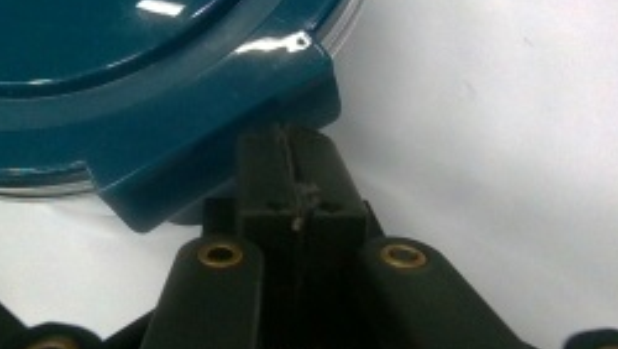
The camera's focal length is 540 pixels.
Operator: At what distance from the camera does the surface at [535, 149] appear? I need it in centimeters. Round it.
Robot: Estimated at 16 cm.
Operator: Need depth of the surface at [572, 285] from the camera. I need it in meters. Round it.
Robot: 0.15 m from the camera.
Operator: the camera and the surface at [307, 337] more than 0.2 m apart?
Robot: no
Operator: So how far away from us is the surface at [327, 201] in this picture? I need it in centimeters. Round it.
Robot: It's about 8 cm away.
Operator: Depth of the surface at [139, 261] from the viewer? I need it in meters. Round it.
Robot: I'd say 0.16 m.
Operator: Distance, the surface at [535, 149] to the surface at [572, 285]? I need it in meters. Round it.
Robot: approx 0.04 m
